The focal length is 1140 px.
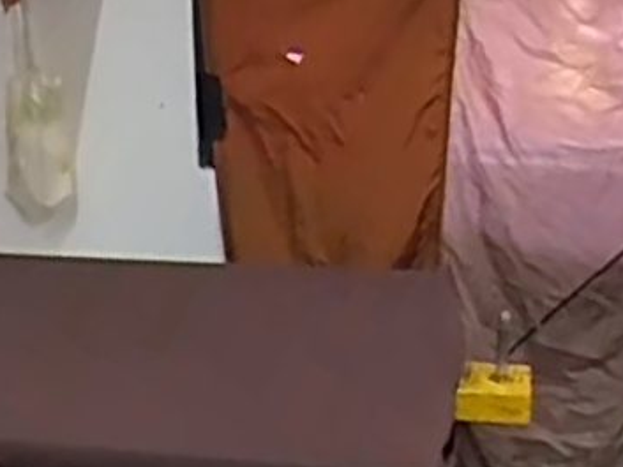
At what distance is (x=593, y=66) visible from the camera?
5.493 feet

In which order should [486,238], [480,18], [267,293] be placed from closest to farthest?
[267,293] → [480,18] → [486,238]

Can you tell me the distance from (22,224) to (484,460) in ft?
2.888

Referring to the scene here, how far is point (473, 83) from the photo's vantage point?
1.691m

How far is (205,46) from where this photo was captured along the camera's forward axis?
1832 mm

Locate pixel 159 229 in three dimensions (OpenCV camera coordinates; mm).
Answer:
(-257, -6, 1912)

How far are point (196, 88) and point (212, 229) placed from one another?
23.6cm

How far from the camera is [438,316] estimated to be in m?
1.435

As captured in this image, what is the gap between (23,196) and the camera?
1.888 meters

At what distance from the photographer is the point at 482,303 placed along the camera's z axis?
1.869m

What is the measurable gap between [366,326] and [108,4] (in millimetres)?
745

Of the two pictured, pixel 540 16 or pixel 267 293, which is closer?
pixel 267 293

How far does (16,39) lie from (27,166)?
21.1cm

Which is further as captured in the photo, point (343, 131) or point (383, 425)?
point (343, 131)

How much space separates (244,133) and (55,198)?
34.5cm

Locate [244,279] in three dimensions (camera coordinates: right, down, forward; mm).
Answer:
(-82, 56, 1383)

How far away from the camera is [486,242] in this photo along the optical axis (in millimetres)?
1809

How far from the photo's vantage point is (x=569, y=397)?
1891 mm

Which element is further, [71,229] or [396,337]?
[71,229]

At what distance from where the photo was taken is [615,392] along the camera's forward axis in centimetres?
188.3

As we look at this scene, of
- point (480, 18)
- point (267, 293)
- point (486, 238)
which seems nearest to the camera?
point (267, 293)

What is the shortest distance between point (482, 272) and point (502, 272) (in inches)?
1.18

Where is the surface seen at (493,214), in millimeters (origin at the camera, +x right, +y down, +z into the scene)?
(276, -29, 1775)
